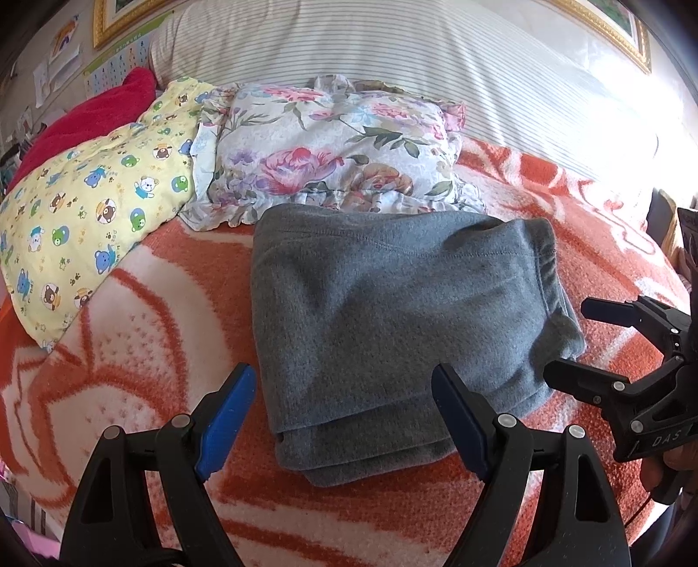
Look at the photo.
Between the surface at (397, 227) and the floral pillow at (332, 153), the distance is 182 mm.
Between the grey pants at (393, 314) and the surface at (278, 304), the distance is 84 mm.
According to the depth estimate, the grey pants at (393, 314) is 194 mm from the camera.
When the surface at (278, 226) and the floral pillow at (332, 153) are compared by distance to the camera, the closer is the surface at (278, 226).
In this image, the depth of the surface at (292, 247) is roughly 214 mm.
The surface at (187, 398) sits 193 mm from the camera.
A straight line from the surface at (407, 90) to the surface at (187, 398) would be 571 mm long.
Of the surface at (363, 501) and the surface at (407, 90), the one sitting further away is the surface at (407, 90).
